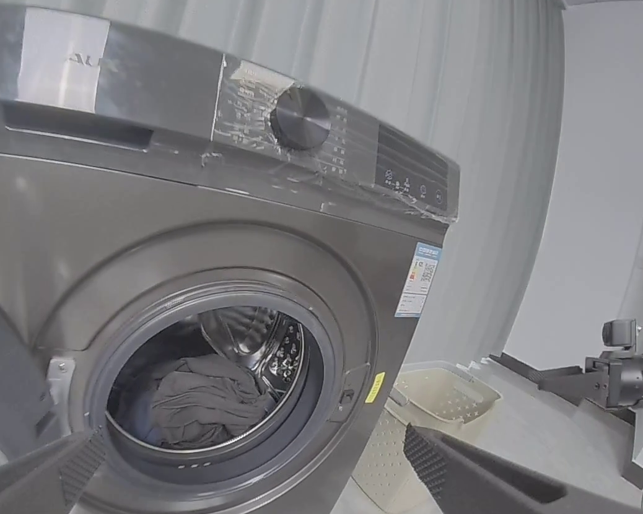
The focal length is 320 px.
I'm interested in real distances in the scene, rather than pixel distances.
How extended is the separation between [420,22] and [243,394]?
4.423 feet

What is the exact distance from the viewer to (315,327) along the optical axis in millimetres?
383

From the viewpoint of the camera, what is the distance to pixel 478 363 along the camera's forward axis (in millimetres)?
2170

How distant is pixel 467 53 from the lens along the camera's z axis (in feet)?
4.157

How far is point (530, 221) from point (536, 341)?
2.855 ft

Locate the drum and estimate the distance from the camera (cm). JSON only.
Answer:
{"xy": [197, 396], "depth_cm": 44.6}

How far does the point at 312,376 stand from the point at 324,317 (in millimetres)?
107

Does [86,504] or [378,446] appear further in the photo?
[378,446]

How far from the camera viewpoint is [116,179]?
8.52 inches

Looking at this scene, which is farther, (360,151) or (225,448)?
(225,448)

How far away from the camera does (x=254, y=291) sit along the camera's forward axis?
0.322 metres

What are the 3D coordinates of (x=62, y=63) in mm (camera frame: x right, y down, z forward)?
(-182, -150, 166)

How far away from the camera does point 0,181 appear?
0.163 meters

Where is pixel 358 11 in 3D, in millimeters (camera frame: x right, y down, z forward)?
(154, -776, 896)

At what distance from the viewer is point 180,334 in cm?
57.4

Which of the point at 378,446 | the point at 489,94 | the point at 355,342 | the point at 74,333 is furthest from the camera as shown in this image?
the point at 489,94

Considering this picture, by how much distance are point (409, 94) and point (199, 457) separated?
1.233 meters

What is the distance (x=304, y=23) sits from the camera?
2.604 feet
